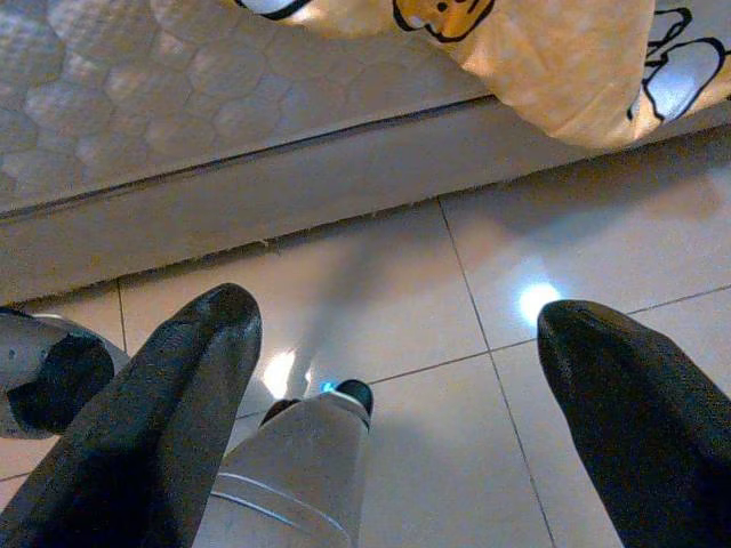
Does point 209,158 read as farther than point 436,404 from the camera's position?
No

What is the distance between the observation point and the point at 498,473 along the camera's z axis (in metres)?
0.632

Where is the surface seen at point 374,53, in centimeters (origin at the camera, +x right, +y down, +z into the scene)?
(0.8, -18.9, 39.9)

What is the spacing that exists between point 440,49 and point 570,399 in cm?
39.9

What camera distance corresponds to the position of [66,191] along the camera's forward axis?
1.516 ft

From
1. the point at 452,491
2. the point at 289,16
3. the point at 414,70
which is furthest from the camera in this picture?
the point at 452,491

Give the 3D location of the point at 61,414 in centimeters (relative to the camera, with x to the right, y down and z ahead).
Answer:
(-23.8, 11.3, 35.8)

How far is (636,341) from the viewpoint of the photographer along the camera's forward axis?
0.075 meters

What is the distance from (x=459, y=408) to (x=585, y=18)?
0.499 metres

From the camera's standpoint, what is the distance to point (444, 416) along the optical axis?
654mm

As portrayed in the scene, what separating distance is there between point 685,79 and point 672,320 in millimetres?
351

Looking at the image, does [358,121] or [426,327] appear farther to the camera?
[426,327]

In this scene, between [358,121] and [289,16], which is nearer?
[289,16]

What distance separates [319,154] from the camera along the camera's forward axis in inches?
20.61

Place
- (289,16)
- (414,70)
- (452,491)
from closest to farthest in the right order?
(289,16)
(414,70)
(452,491)

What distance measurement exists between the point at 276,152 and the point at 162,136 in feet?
0.388

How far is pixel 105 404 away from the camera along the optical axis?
62mm

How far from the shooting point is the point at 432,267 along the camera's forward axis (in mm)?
708

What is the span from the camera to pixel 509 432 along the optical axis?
0.645 metres

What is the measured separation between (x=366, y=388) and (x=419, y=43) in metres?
0.446

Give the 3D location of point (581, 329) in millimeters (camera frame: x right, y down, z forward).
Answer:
(40, 11, 86)

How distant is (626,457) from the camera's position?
2.89 inches
